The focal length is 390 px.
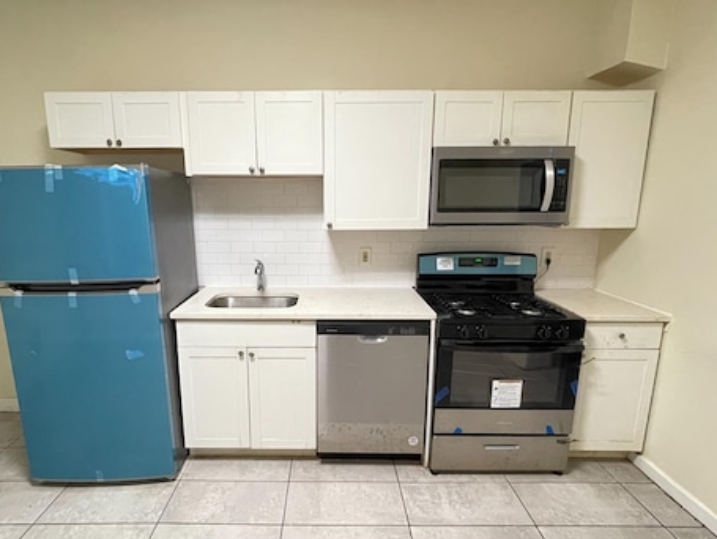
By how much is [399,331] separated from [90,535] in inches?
71.5

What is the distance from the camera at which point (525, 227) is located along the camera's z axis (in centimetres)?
278

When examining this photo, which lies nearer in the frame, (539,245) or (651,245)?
(651,245)

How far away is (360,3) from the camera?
8.17 ft

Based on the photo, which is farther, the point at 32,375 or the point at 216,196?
the point at 216,196

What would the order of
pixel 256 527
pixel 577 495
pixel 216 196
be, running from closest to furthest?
1. pixel 256 527
2. pixel 577 495
3. pixel 216 196

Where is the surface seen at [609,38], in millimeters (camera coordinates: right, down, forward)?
(1444, -1343, 2449)

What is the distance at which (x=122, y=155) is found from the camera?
2.52 m

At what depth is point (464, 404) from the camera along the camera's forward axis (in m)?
2.24

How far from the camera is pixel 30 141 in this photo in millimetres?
2461

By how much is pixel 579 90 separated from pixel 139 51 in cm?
271

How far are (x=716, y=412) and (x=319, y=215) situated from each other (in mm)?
2348

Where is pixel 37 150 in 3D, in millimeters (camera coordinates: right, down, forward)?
(-2123, -780, 2477)

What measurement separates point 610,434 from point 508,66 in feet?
7.63

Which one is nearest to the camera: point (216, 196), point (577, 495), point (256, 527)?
point (256, 527)

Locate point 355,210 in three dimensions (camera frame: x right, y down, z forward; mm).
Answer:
(-34, -352, 2386)

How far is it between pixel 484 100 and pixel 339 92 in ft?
2.69

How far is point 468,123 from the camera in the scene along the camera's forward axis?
233 centimetres

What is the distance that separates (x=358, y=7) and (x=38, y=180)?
6.72 feet

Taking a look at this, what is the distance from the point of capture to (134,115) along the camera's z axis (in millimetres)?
2190

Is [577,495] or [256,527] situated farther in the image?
[577,495]

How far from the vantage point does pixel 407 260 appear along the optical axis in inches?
110

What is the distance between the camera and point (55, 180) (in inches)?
69.9
